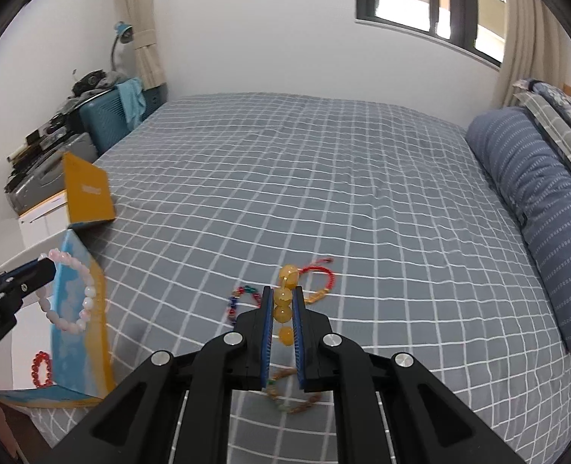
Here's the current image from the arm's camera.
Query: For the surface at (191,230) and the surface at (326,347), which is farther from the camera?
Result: surface at (191,230)
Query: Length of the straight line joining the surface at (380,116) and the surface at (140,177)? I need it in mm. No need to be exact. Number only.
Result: 845
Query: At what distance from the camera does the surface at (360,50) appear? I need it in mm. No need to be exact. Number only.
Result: 701
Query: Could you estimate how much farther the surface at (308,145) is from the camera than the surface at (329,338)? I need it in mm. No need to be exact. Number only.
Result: 584
